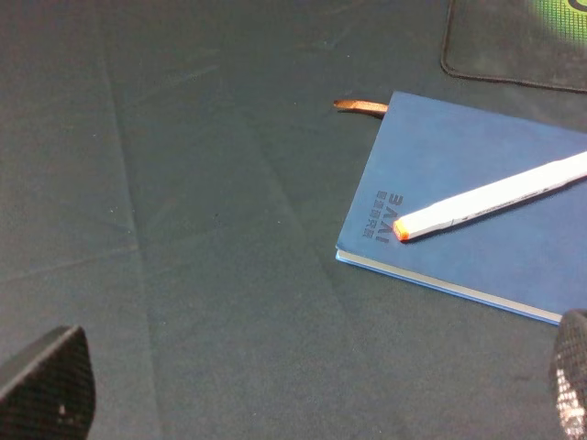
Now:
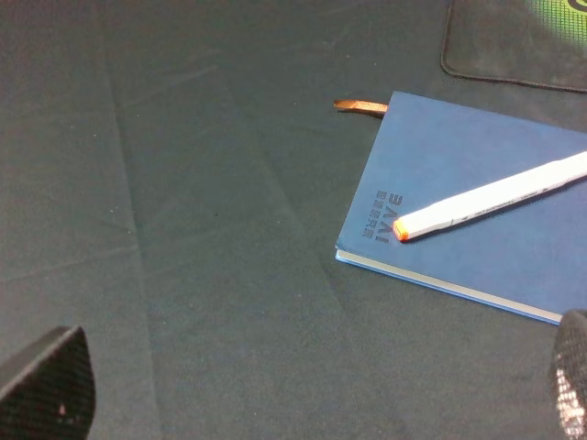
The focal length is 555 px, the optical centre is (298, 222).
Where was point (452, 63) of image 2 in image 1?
[452, 63]
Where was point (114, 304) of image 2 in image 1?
[114, 304]
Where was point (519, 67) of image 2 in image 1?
[519, 67]
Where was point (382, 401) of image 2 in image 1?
[383, 402]
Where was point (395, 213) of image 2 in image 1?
[395, 213]
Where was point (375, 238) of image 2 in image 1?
[375, 238]
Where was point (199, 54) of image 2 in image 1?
[199, 54]
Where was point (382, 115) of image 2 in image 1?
[383, 115]
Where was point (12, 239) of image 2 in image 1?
[11, 239]
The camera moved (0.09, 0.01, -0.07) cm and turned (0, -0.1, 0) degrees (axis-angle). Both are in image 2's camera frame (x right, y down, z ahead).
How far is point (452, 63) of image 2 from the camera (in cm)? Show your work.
Match in image 1: (452, 63)
Lens distortion: small
Corrected for the turn = (452, 63) rotated by (0, 0.1, 0) degrees = (453, 63)
Shift in x = 453 − 452 = 1 px, too small to triangulate
Estimated depth ≈ 49.2 cm
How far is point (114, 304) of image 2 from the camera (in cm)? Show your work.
Match in image 1: (114, 304)
Lens distortion: small
Corrected for the turn = (114, 304) rotated by (0, 0.1, 0) degrees = (115, 304)
Shift in x = 115 − 114 = 1 px, too small to triangulate
Estimated depth ≈ 37.9 cm
